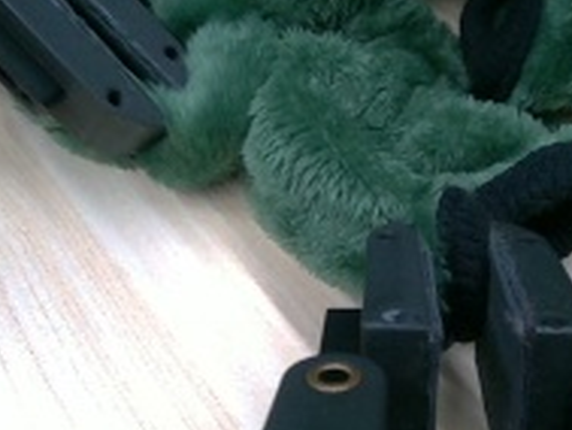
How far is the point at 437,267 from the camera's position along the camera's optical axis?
0.297ft

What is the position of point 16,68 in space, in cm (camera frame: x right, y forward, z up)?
(-4.9, 13.1, 2.7)

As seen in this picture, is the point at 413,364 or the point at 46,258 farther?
the point at 46,258

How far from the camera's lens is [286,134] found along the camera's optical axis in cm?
10.8

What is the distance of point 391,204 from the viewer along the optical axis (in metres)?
0.100

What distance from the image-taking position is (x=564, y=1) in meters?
0.124

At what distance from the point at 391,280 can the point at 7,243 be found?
0.103 meters

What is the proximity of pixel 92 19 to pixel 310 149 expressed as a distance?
0.055 metres

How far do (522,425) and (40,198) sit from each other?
0.401 feet

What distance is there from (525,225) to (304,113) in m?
0.042

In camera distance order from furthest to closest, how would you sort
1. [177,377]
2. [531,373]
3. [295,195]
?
1. [177,377]
2. [295,195]
3. [531,373]

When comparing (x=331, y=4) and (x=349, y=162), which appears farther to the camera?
(x=331, y=4)

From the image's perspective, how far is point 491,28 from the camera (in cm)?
13.4

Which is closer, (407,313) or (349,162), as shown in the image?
(407,313)

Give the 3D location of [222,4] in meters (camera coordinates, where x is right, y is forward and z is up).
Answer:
(-0.013, 0.142, 0.044)

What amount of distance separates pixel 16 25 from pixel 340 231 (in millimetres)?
70

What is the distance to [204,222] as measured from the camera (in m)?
0.145

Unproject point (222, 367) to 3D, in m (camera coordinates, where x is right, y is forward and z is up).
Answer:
(-0.012, 0.127, -0.029)

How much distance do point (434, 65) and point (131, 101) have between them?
0.061 meters

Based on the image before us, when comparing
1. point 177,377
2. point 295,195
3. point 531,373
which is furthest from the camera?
point 177,377

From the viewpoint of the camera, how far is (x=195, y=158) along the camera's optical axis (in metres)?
0.136

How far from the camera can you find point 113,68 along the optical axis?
129 mm

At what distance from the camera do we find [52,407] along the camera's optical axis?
130 millimetres
